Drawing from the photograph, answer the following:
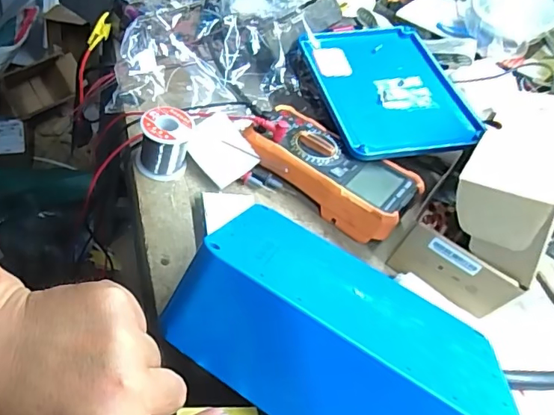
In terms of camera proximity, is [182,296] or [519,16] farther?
[519,16]

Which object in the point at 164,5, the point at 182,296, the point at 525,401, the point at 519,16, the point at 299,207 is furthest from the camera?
the point at 519,16

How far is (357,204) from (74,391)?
0.34 meters

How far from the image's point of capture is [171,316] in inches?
12.26

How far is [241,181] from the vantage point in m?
0.52

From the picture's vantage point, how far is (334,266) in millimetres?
376

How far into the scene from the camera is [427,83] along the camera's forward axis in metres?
0.61

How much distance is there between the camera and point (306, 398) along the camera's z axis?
300 mm

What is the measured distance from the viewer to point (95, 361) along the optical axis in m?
0.22

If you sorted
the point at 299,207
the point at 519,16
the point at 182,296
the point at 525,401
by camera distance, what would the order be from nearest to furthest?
the point at 182,296 < the point at 525,401 < the point at 299,207 < the point at 519,16

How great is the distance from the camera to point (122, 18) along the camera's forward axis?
58.8cm

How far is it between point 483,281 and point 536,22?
0.41 meters

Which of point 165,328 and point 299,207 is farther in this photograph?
point 299,207

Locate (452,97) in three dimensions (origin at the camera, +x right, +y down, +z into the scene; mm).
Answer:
(185, -125, 611)

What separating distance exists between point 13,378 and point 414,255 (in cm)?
36.2

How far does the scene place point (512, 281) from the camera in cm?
45.3

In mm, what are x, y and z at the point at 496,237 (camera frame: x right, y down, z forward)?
(154, 21, 420)

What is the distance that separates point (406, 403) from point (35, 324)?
198mm

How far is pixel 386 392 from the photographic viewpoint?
0.956ft

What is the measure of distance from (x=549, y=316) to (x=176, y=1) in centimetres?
52.5

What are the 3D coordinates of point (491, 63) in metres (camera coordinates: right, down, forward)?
(0.260, -0.187, 0.710)

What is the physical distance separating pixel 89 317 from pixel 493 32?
653 millimetres

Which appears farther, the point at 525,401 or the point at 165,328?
the point at 525,401
